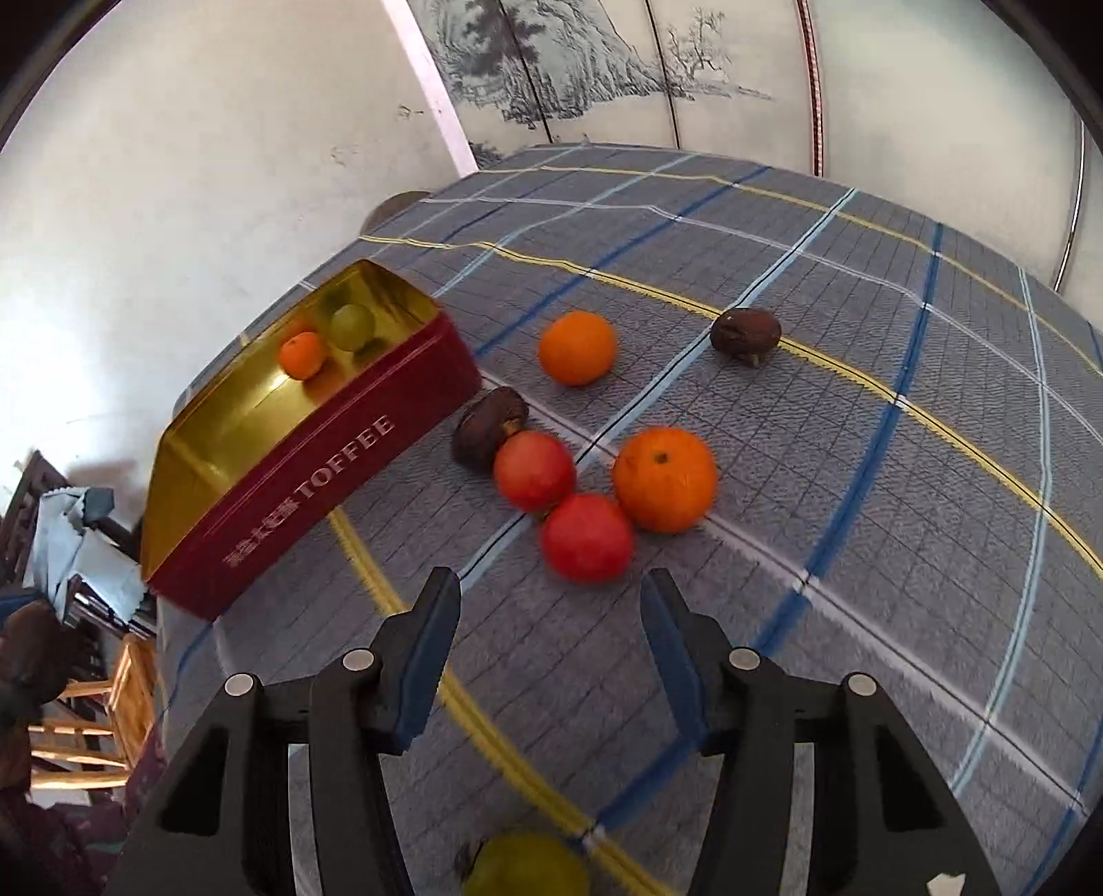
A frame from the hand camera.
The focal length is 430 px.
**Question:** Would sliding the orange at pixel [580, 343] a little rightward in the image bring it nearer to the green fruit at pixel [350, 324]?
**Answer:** No

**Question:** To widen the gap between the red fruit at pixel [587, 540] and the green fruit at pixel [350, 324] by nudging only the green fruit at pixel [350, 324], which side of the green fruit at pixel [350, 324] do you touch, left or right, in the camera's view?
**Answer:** Right

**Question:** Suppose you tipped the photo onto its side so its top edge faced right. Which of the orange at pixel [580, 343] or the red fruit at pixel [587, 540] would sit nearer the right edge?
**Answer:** The orange

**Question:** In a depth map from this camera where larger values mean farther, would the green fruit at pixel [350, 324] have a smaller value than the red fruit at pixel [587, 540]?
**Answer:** No

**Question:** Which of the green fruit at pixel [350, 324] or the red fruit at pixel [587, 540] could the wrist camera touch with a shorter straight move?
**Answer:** The red fruit

